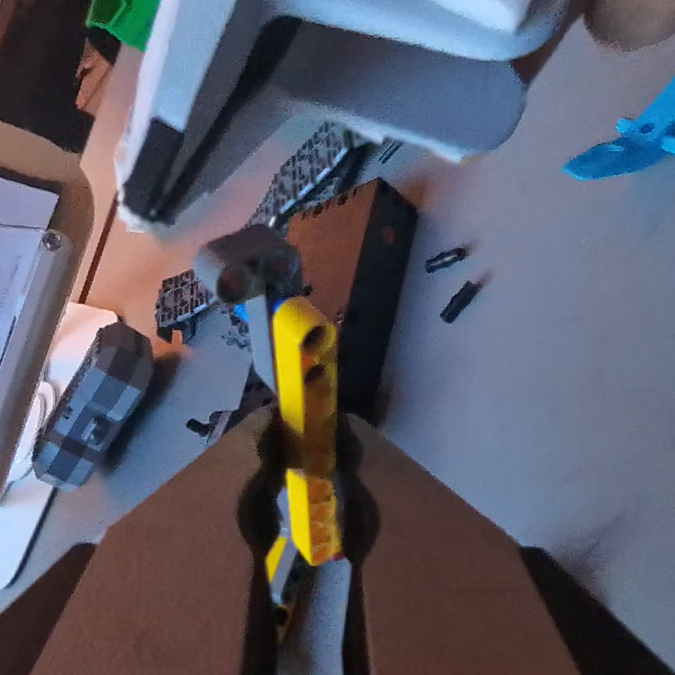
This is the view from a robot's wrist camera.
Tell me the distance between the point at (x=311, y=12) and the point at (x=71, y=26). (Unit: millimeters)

They're about 2351 millimeters apart.

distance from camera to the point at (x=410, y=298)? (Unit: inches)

It's about 10.8 inches away.

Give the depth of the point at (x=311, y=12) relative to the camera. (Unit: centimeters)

Roughly 12.4 centimeters from the viewpoint.

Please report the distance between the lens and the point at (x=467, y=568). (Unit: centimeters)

Maybe 8.7 centimeters.

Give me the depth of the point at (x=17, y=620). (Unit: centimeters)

Its depth is about 7.5 centimeters.

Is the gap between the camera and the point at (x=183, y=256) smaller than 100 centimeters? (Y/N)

Y.

